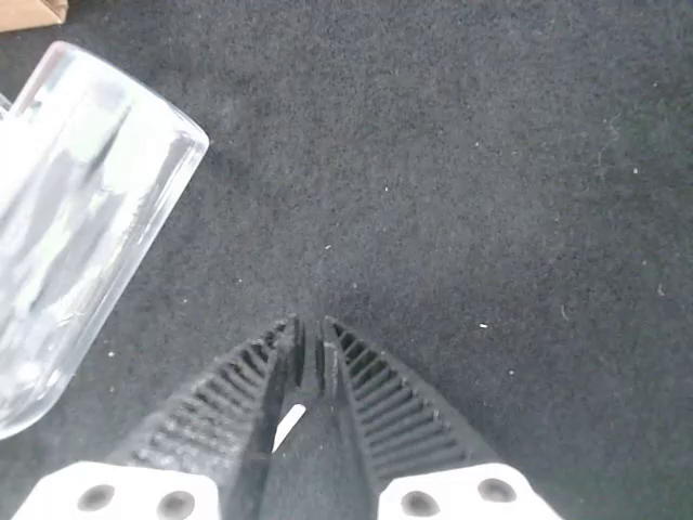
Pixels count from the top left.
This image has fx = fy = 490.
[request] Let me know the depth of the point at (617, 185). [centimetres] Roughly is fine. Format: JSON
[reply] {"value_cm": 13}
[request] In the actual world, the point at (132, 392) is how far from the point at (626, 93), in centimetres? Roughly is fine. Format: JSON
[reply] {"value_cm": 16}
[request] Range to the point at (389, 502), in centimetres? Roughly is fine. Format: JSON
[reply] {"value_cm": 7}
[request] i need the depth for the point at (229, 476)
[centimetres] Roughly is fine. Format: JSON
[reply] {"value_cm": 8}
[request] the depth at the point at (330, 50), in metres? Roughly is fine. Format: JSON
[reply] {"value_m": 0.14}
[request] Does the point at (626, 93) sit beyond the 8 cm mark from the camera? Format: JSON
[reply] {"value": true}
